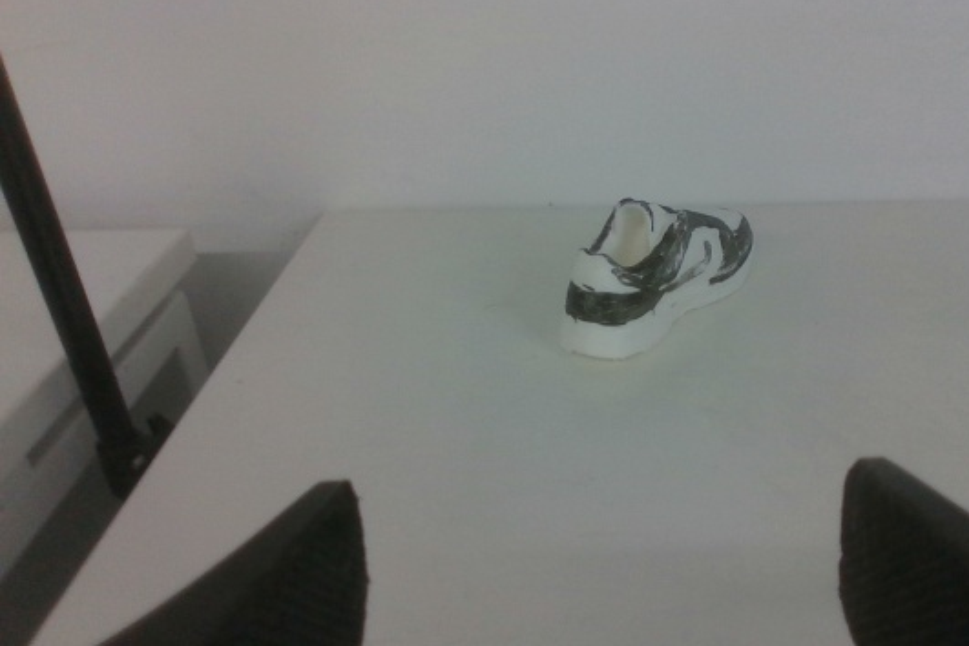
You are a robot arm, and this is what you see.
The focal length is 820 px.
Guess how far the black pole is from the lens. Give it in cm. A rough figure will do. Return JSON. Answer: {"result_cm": 41}
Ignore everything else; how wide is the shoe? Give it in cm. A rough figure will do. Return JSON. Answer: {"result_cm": 8}
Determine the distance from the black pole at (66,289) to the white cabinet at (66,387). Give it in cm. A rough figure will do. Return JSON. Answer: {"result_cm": 7}
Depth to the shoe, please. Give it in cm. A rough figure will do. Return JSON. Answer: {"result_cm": 44}
